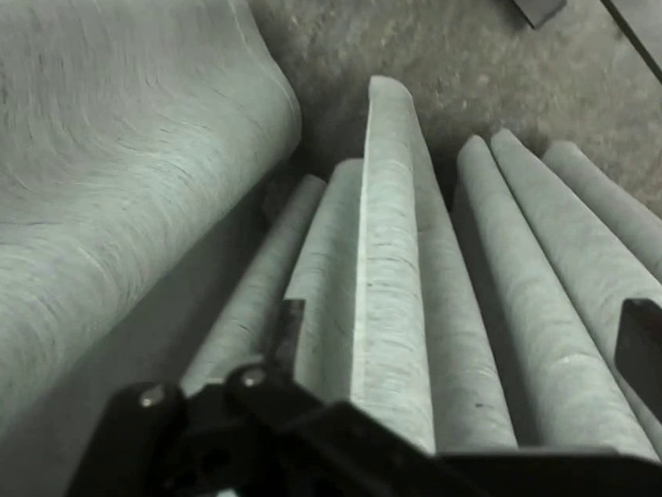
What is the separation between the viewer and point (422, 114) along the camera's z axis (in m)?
1.284

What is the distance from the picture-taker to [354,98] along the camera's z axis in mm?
1287

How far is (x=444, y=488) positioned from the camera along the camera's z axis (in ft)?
0.253

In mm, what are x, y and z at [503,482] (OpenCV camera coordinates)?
(27, 36, 90)

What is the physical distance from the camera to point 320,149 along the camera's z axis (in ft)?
4.374

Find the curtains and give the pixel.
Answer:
(38, 195)

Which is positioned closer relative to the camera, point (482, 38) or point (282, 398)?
point (282, 398)

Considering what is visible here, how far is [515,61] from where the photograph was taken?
1.218 metres

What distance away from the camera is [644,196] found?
4.198 ft

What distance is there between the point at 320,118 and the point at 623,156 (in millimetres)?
677

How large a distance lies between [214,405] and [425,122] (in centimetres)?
123.8

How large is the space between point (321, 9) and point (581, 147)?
640mm

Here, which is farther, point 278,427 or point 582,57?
point 582,57

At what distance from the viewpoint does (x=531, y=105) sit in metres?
1.244

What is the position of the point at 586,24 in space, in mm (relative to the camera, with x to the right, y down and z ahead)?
(524, -460, 1168)

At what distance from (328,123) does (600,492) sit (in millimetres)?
1268

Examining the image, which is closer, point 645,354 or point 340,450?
point 340,450

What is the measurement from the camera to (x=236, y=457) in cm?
11.6
